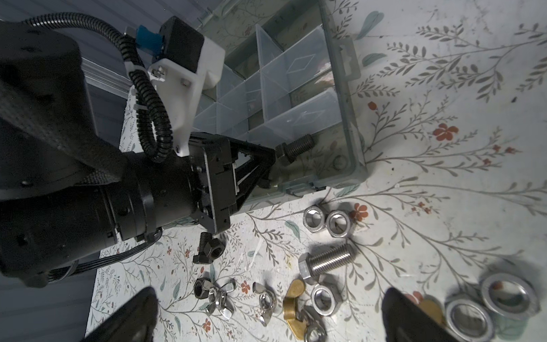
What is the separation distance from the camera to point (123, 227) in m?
0.15

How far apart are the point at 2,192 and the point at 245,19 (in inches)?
15.23

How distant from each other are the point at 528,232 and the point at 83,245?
0.27 metres

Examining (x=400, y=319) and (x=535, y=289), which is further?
(x=535, y=289)

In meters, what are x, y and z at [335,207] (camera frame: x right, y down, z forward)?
(0.061, 0.034, 0.225)

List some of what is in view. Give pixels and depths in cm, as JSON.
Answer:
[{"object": "black bolt", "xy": [295, 146], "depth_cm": 24.7}, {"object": "brass wing nut", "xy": [292, 306], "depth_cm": 22.0}, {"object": "silver bolt", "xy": [329, 260], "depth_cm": 20.4}]

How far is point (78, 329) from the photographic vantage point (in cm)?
62.0

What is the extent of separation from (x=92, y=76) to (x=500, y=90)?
0.93m

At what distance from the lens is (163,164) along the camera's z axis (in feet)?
0.54

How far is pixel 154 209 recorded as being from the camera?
15.7 centimetres

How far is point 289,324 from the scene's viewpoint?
220mm

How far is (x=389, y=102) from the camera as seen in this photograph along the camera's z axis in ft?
0.70

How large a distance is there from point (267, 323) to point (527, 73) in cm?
28.7

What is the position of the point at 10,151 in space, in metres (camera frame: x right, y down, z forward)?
(-0.108, -0.008, 0.091)

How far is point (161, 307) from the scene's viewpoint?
38.0 cm

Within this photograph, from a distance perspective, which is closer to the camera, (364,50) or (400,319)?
(400,319)

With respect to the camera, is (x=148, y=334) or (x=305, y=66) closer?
(x=148, y=334)

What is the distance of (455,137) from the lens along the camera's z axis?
0.18 m
